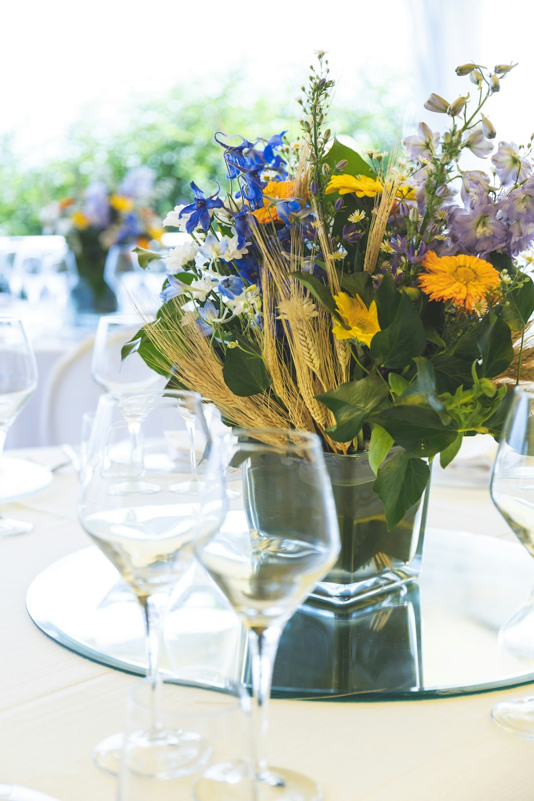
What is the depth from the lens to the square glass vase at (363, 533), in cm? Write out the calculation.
Opposite edges: (364, 452), (364, 607)
Actual size across the view ≈ 13.6 cm
Size in pixels = 607 - 452 = 155 px
Focal length ≈ 830 px
Distance = focal length × actual size / size in pixels = 830 × 13.6 / 155 = 72.8 cm
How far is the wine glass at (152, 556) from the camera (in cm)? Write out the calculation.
Opposite edges: (145, 397), (145, 775)
Actual size across the view ≈ 23.7 cm
Size in pixels = 775 - 397 = 378 px
Distance = focal length × actual size / size in pixels = 830 × 23.7 / 378 = 52.0 cm
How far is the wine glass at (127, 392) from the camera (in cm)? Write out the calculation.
Opposite edges: (120, 316), (145, 494)
Actual size across the view ≈ 24.8 cm
Size in pixels = √((145 - 120)² + (494 - 316)²) = 180 px
Distance = focal length × actual size / size in pixels = 830 × 24.8 / 180 = 114.4 cm
